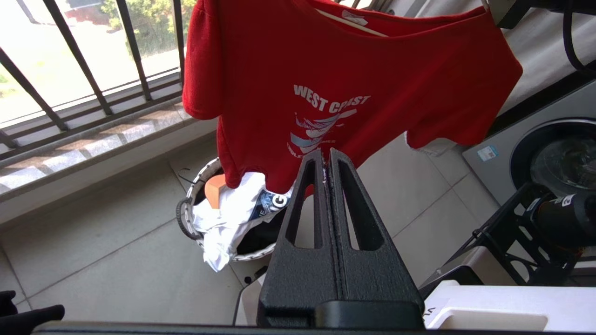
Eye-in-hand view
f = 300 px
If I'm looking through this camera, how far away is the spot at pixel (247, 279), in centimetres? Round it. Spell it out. one hundred twenty-nine centimetres
